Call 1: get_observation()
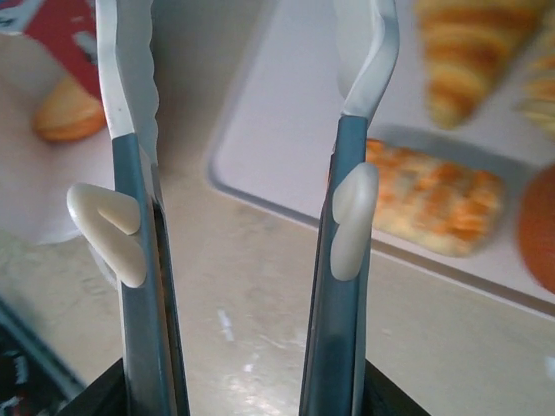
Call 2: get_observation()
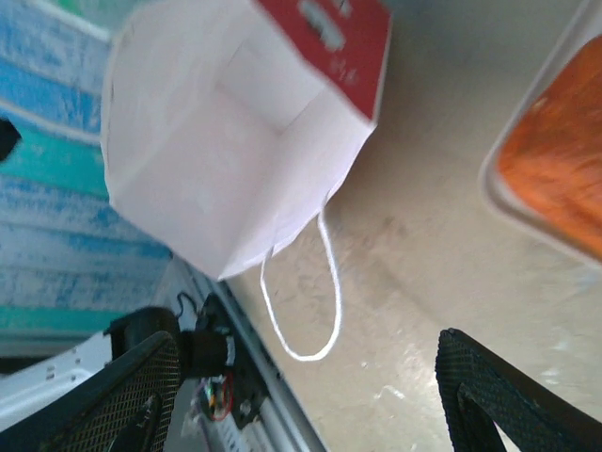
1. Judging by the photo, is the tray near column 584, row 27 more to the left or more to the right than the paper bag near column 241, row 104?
right
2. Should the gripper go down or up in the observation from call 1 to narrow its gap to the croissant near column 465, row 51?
up
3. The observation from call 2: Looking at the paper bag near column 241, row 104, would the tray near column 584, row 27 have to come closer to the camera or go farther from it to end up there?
farther
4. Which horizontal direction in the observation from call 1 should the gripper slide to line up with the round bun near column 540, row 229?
right
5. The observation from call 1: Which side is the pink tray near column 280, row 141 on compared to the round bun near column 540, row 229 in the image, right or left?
left
